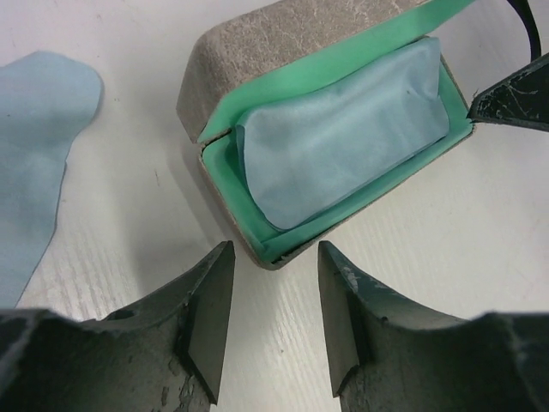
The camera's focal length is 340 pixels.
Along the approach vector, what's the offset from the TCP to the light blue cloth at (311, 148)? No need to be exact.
Roughly 0.06 m
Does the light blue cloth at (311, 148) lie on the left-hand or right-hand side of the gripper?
Right
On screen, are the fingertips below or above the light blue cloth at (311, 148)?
Below
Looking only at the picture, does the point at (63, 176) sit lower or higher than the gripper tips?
Higher
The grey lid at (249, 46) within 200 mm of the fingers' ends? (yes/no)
Yes
